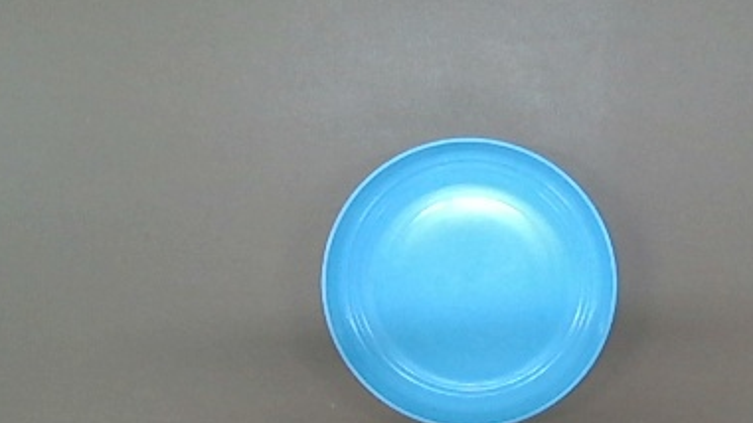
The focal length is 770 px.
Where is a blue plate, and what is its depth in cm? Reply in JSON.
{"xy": [469, 269], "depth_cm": 53.0}
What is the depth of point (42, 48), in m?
0.51
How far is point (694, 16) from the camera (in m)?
0.51
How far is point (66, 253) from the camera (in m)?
0.53
